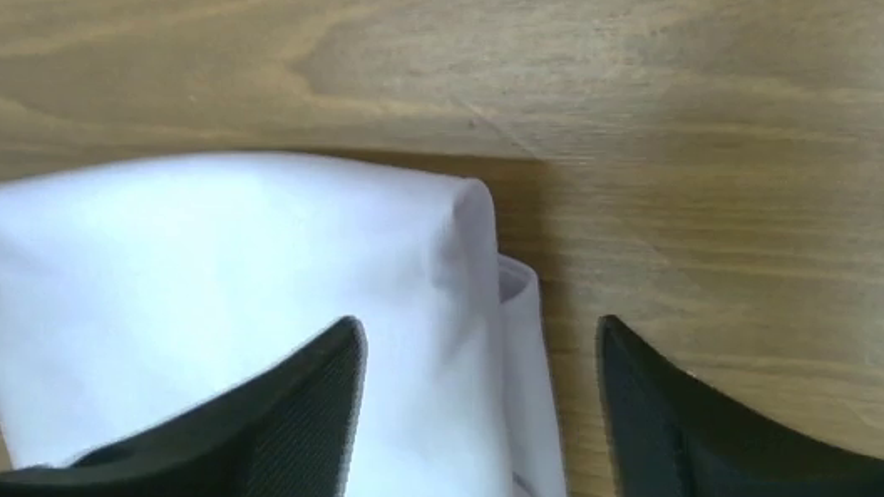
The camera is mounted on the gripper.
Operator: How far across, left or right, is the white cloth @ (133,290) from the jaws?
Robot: Left 12.9 cm
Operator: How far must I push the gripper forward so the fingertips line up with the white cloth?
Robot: 6.1 cm
